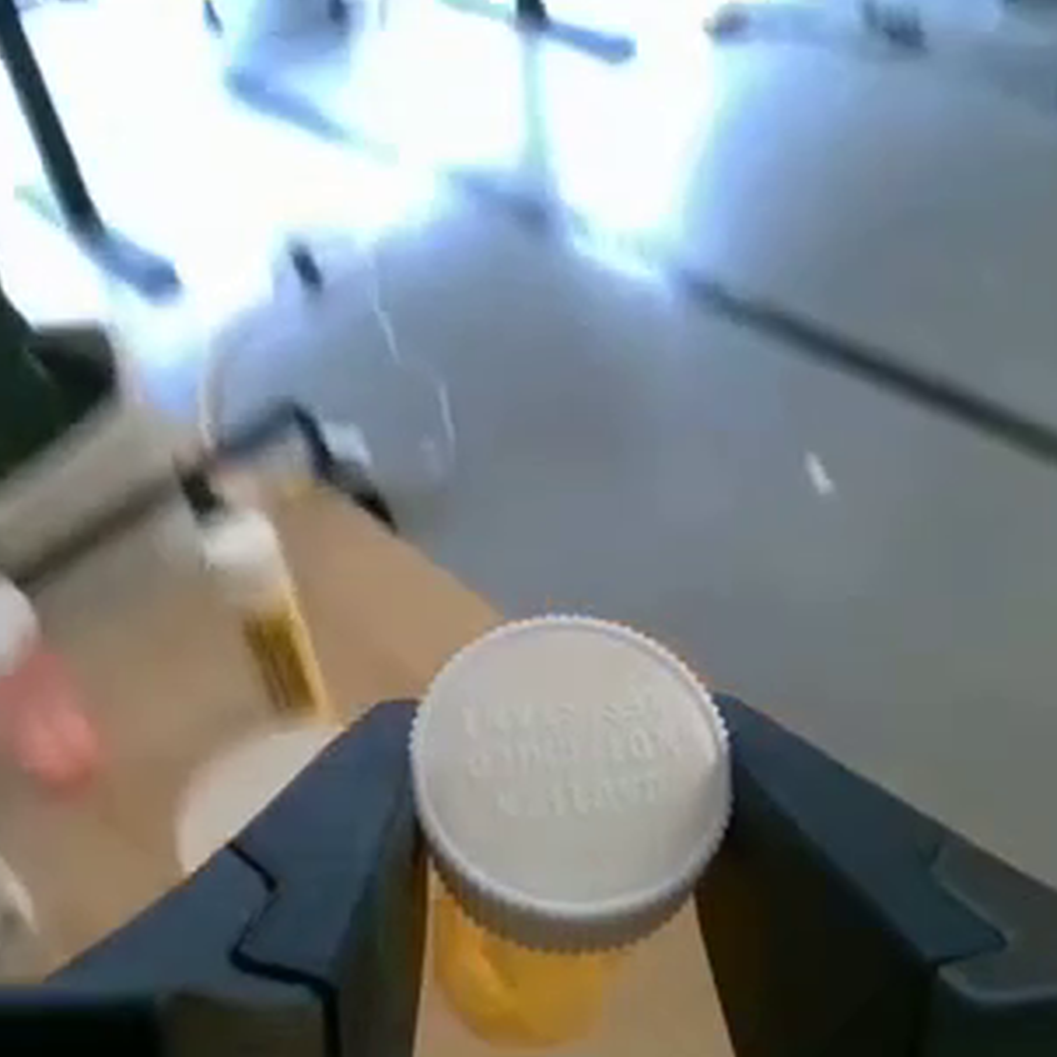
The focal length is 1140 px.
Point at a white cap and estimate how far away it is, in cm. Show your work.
Location: (568, 740)
Endpoints: (558, 617), (585, 948)
Apparent size = √((585 − 558)² + (948 − 617)²) = 332 px
True size ≈ 2.6 cm
Distance = focal length × true size ÷ apparent size = 1140 × 2.6 ÷ 332 = 8.9 cm
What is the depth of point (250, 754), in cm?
23.4
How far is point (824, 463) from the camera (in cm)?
177.1
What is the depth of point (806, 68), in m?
2.700
